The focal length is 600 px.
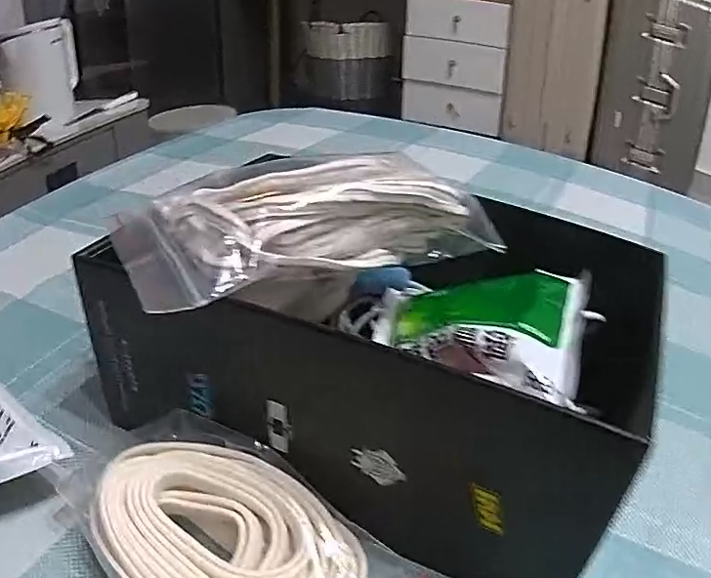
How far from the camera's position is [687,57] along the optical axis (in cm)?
151.0

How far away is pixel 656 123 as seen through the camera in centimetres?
164.0

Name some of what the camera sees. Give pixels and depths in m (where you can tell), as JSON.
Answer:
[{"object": "bagged cord", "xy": [231, 541]}, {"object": "zip bag", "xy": [305, 228], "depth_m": 0.175}]

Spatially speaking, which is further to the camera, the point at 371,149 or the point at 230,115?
the point at 230,115

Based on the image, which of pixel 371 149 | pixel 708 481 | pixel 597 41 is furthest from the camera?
pixel 597 41

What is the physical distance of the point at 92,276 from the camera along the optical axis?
0.181m

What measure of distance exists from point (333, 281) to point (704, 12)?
70.86 inches

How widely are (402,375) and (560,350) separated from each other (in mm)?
66

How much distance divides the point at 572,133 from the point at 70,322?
6.014 ft

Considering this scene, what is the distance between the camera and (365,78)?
6.872ft

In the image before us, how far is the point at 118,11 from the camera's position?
237.9 cm

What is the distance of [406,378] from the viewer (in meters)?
0.141

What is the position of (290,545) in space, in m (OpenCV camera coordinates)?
(-0.018, 0.071, 0.155)

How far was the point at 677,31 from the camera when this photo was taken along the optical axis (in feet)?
4.885

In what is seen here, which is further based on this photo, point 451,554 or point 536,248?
point 536,248

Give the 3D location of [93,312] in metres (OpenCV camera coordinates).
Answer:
(-0.088, 0.005, 0.189)

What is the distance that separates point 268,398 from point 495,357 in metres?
0.068

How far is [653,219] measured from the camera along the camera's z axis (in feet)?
1.502
